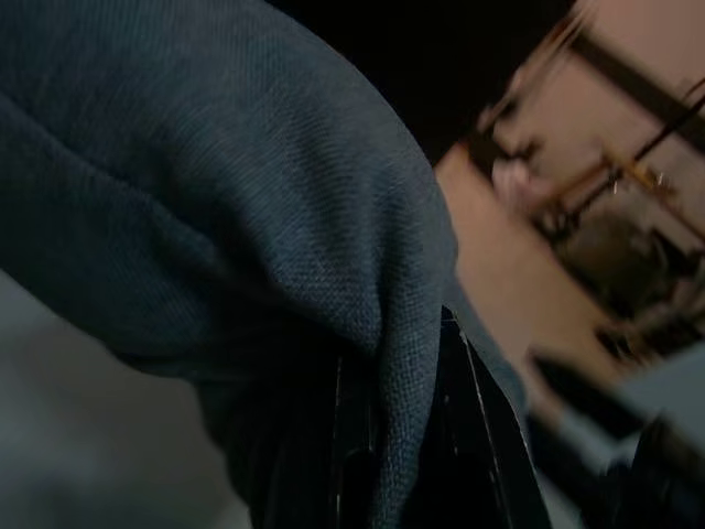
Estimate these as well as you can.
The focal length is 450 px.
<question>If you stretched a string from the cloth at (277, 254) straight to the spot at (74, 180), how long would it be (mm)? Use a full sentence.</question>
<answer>The Euclidean distance from the cloth at (277, 254) to the spot at (74, 180) measures 38 millimetres.</answer>
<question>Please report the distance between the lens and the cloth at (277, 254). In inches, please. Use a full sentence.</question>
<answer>From the lens, the cloth at (277, 254) is about 2.8 inches away.</answer>
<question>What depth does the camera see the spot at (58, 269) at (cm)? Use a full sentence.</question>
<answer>In this image, the depth of the spot at (58, 269) is roughly 8.8 centimetres.</answer>
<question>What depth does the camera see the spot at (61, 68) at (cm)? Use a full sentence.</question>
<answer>The distance from the camera to the spot at (61, 68) is 7.6 centimetres.</answer>
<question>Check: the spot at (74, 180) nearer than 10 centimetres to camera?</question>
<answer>Yes</answer>
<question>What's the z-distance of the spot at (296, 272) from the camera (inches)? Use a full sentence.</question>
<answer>In this image, the depth of the spot at (296, 272) is roughly 2.8 inches.</answer>
